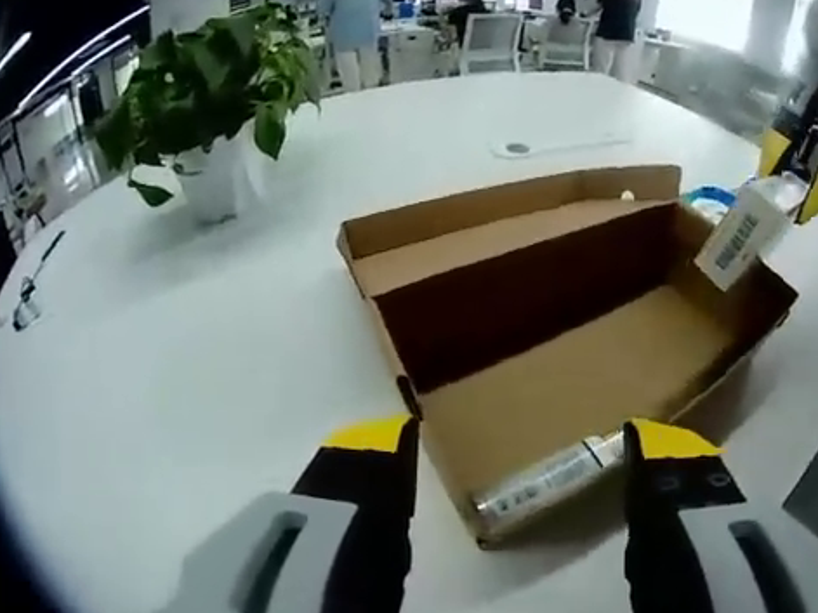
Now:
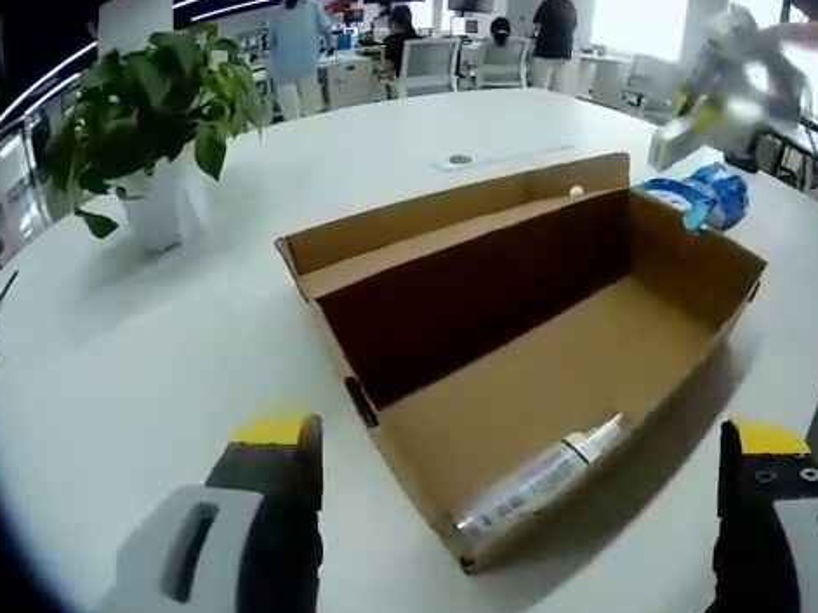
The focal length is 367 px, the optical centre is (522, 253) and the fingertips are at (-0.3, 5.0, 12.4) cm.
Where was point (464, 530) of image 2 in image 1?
[483, 511]
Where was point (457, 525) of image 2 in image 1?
[478, 506]
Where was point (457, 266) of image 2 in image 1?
[508, 270]
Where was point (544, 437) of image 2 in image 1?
[566, 436]
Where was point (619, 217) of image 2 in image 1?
[664, 229]
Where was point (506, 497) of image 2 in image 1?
[523, 486]
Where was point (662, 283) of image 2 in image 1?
[699, 296]
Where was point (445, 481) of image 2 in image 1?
[473, 468]
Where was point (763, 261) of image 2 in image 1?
[795, 292]
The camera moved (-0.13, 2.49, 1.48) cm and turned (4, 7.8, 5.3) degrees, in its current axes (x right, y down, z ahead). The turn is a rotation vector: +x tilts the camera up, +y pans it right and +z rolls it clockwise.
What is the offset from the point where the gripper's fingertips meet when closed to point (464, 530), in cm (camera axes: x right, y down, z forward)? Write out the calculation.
In image 1: (483, 511)
Lens distortion: noticeable, but triangulation still works here
Without the rotation = (483, 511) rotated by (-4, -7.8, -5.3) degrees = (455, 562)
Shift in y = 562 - 530 = 32 px
Pixels from centre = 562 - 253 = 309 px
Depth = (focal length * move down - pixels from centre * move ahead) / shift = (367 * 2.49 - 309 * 1.48) / 32 = (913.83 - 457.32) / 32 = 456.51 / 32 = 14.3 cm
Right of the camera ≈ -2.9 cm
Down from the camera ≈ 13.9 cm
Offset = (right, down, depth) - fingertips = (-2.9, 13.9, 14.3) - (-0.3, 5.0, 12.4) = (-2.6, 8.9, 1.9) cm
Between the fingers? no
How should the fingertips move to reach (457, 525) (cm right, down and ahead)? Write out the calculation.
In image 1: (478, 506)
Lens distortion: noticeable, but triangulation still works here
Without the rotation = (478, 506) rotated by (-4, -7.8, -5.3) degrees = (449, 558)
Shift in y = 558 - 525 = 33 px
Pixels from centre = 558 - 253 = 305 px
Depth = (focal length * move down - pixels from centre * move ahead) / shift = (367 * 2.49 - 305 * 1.48) / 33 = (913.83 - 451.4) / 33 = 462.43 / 33 = 14.0 cm
Right of the camera ≈ -3.2 cm
Down from the camera ≈ 13.2 cm
Offset = (right, down, depth) - fingertips = (-3.2, 13.2, 14.0) - (-0.3, 5.0, 12.4) = (-2.9, 8.2, 1.6) cm
Between the fingers? no
